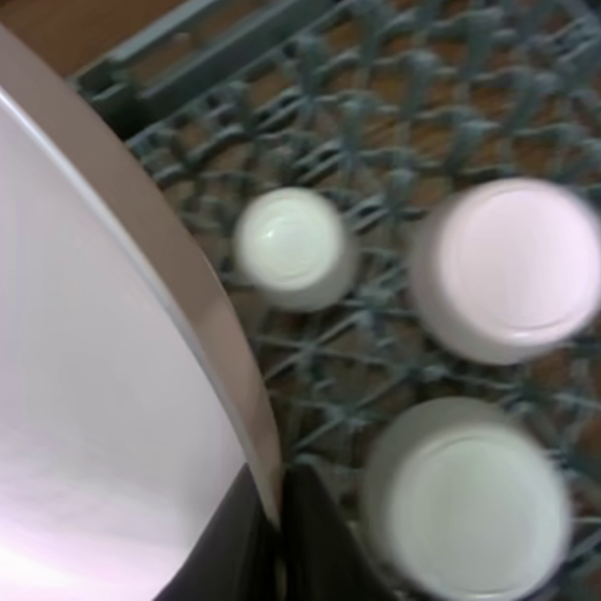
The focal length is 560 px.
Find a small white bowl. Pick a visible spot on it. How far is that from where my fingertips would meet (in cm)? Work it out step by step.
Where the fingertips would meet: at (276, 493), depth: about 9.5 cm
Small white bowl: at (511, 253), depth: about 31.8 cm
Forward = object depth - fingertip depth = 31.8 - 9.5 = 22.3 cm
Right of the fingertips: about 13.3 cm
Down from the fingertips: about -5.4 cm
Distance = sqrt(forward^2 + right^2 + down^2) = sqrt(22.3^2 + 13.3^2 + (-5.4)^2) = 26.5 cm
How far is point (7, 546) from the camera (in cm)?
17.0
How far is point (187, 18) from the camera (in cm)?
34.7
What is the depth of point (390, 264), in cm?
40.3
